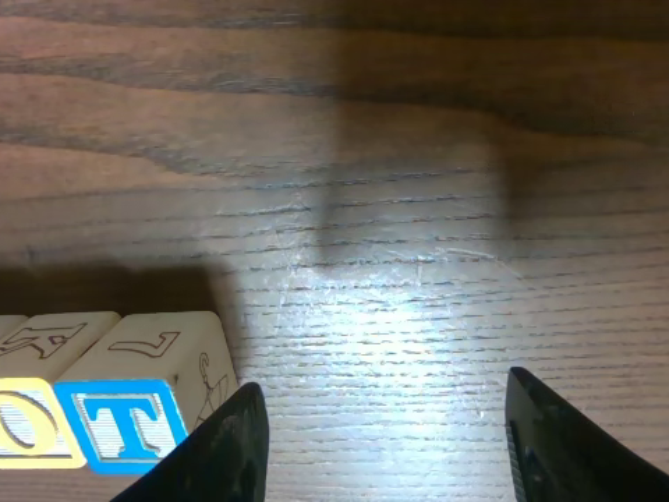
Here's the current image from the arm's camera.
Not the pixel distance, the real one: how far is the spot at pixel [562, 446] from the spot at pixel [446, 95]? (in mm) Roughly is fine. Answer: 74 millimeters
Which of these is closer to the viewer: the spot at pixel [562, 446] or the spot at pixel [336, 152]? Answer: the spot at pixel [562, 446]
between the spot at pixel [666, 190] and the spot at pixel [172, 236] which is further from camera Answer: the spot at pixel [172, 236]
